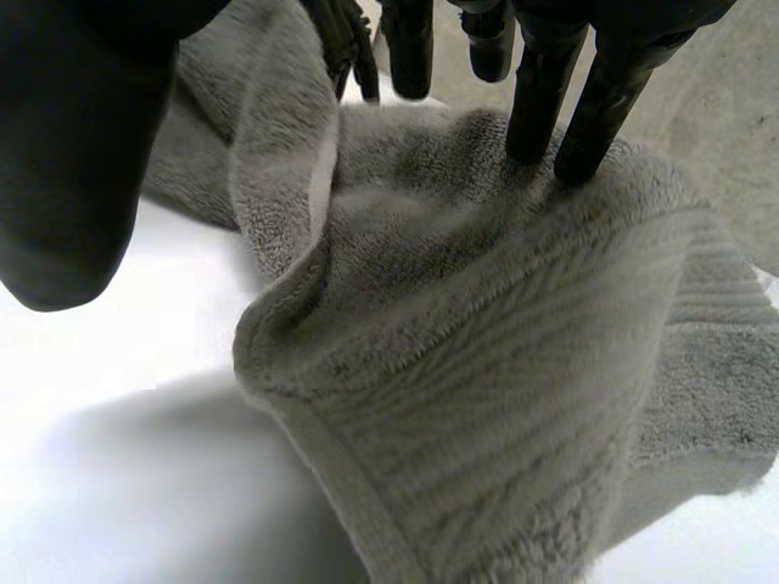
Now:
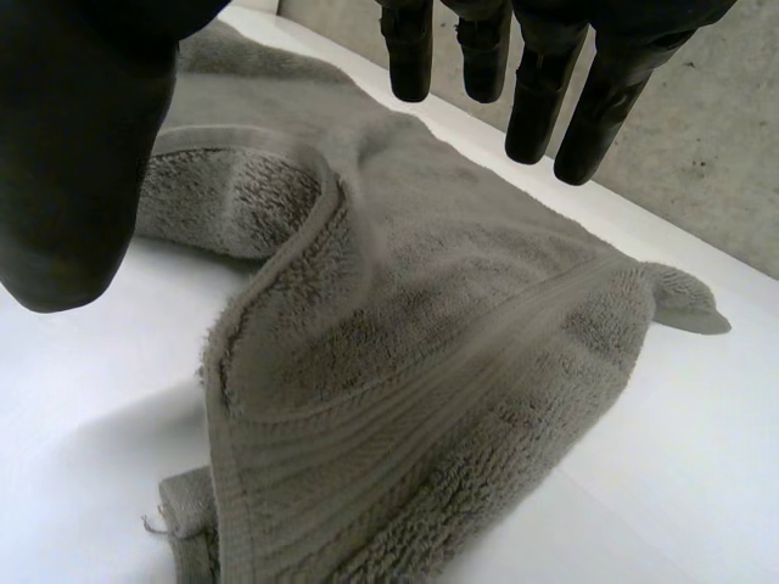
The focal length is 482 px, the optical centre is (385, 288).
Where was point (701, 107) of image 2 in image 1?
out of view
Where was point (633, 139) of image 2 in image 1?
[736, 192]
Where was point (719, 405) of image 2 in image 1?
out of view
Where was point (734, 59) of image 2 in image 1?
out of view
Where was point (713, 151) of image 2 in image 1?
out of view
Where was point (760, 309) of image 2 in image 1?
out of view
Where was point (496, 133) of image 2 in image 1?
hidden
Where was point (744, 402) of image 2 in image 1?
out of view
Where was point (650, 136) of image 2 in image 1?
[756, 190]
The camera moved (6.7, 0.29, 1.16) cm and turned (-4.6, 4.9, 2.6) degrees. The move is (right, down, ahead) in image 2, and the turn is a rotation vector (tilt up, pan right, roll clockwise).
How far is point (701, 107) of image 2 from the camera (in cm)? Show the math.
In image 1: out of view, so can't triangulate
Estimated depth ≈ 56.8 cm
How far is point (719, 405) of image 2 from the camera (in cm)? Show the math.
In image 1: out of view, so can't triangulate
Estimated depth ≈ 33.3 cm
